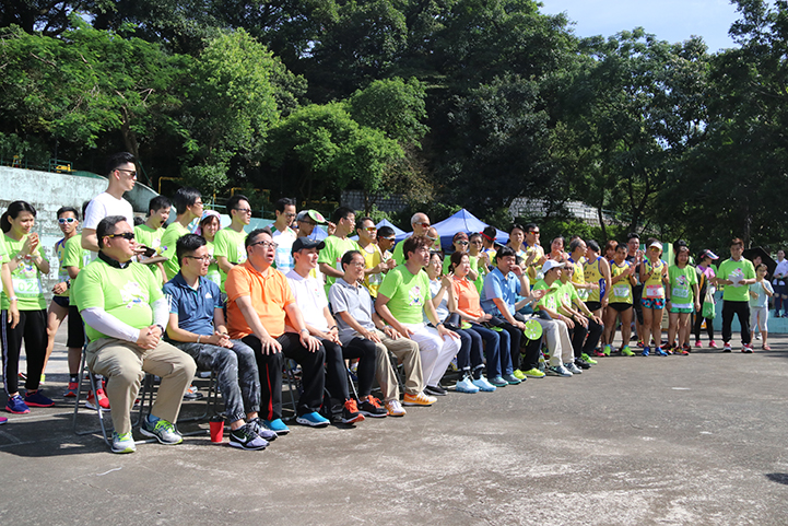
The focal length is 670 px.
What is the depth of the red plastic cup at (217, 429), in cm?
470.3
